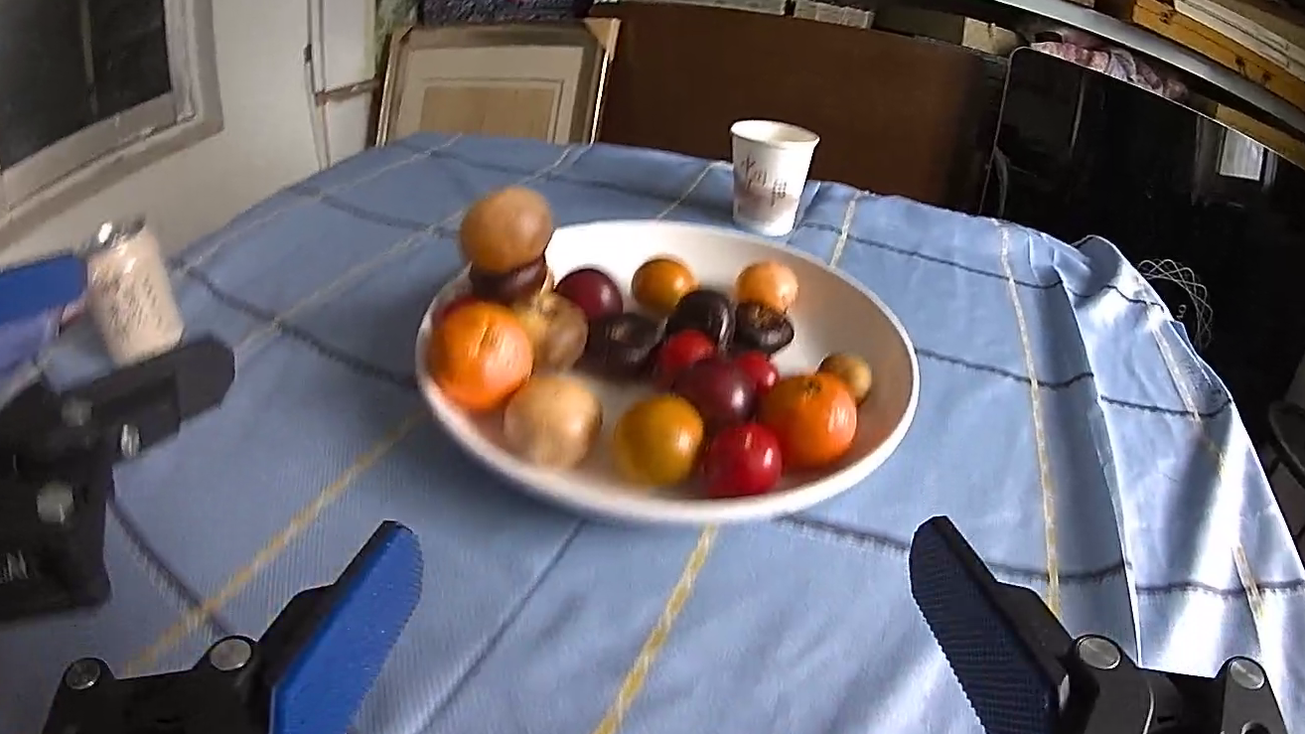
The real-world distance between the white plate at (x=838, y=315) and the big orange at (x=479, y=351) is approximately eight inches.
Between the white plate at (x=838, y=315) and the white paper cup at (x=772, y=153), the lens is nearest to the white plate.
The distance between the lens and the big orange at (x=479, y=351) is ten inches.
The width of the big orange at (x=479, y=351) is two inches.
